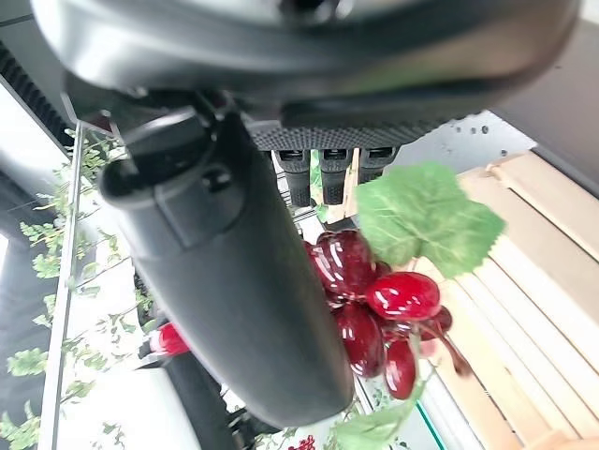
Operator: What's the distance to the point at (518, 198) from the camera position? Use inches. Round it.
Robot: roughly 14 inches
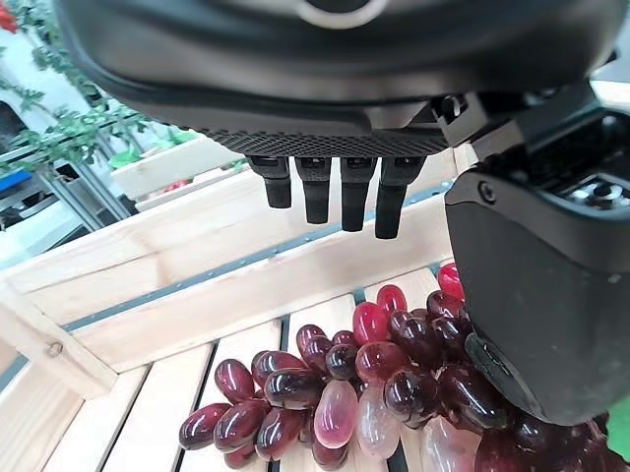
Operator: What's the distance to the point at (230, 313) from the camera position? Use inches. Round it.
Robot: roughly 11 inches
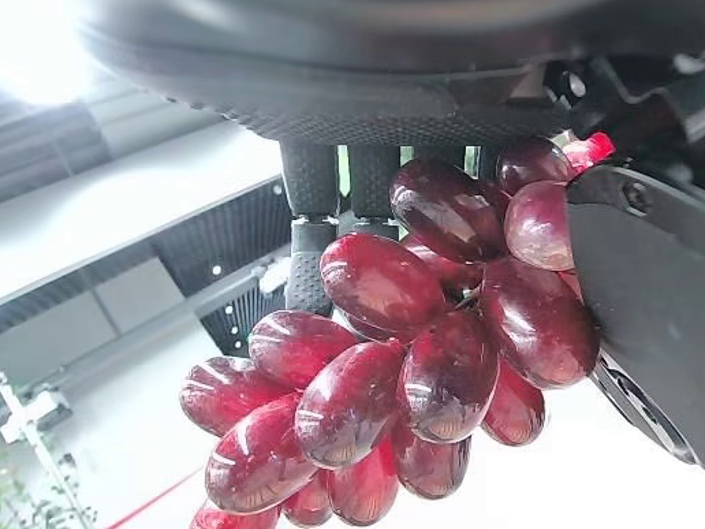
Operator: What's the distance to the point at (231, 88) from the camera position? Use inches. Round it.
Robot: roughly 3 inches
